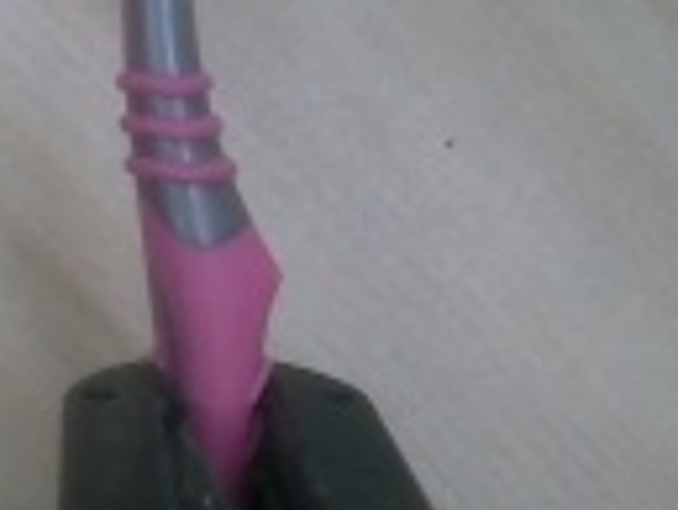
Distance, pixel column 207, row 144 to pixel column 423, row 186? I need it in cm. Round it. 5 centimetres
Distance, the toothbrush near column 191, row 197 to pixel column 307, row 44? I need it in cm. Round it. 5 centimetres
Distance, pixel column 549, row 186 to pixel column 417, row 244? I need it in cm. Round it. 2 centimetres
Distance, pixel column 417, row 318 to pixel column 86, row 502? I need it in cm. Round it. 7 centimetres
